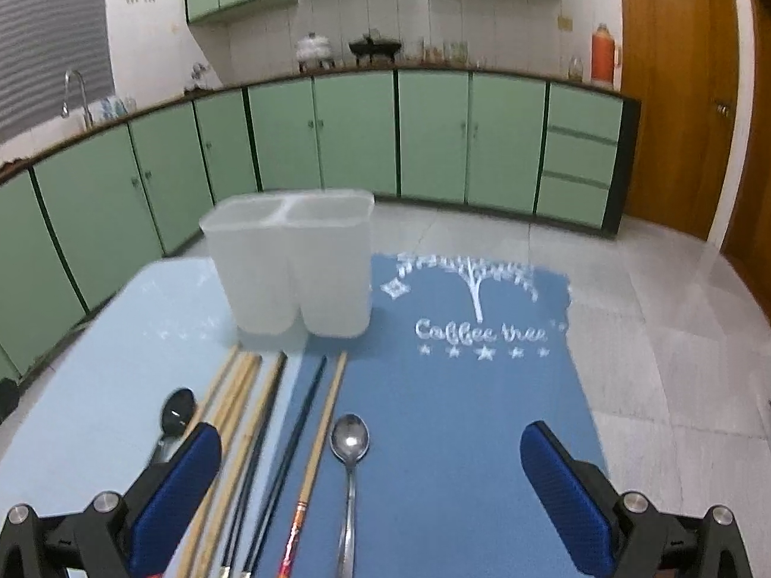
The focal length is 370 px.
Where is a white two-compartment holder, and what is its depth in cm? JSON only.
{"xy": [290, 267], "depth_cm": 31.8}
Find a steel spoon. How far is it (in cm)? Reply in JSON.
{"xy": [350, 472], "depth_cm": 24.2}
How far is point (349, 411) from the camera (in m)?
0.288
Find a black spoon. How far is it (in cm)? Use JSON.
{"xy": [178, 412], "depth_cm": 27.3}
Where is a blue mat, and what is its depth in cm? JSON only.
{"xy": [466, 412], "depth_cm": 28.0}
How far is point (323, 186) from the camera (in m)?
2.072
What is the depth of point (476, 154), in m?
1.628
